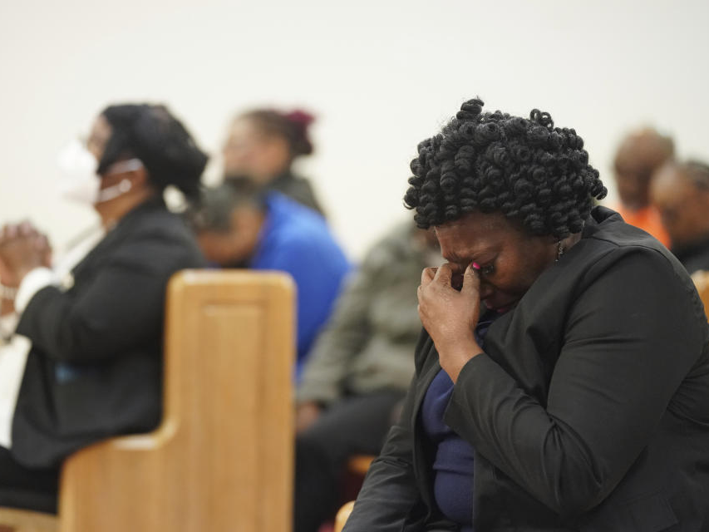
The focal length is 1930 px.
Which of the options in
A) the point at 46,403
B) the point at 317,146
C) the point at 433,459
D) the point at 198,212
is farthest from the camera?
the point at 317,146

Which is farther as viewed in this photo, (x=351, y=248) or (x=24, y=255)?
(x=351, y=248)

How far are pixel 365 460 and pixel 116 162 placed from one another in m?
1.53

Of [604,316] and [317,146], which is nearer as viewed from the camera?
[604,316]

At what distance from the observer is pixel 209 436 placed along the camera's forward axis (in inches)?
219

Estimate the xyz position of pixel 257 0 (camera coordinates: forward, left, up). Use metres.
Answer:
(10.57, 0.53, 1.45)

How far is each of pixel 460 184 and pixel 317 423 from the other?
4.17 meters

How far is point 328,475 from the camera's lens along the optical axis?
262 inches

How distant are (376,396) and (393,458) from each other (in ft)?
12.8

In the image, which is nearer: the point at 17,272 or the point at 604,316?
the point at 604,316

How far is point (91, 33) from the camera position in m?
10.5

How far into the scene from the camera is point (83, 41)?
412 inches

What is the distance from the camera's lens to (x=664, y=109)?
9.49m

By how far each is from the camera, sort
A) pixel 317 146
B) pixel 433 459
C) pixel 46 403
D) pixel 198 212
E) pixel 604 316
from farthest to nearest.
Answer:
pixel 317 146
pixel 198 212
pixel 46 403
pixel 433 459
pixel 604 316

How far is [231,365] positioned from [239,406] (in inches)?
5.0

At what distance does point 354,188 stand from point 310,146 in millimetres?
1377

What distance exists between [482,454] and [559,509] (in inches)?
7.8

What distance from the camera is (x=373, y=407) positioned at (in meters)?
6.84

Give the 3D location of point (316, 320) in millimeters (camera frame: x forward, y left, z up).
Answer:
(7972, 158, -224)

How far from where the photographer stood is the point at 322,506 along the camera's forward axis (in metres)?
6.64

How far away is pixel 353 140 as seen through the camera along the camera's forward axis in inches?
414

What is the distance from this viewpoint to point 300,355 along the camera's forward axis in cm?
798

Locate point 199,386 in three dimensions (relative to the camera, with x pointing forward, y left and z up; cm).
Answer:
(551, 44, -34)
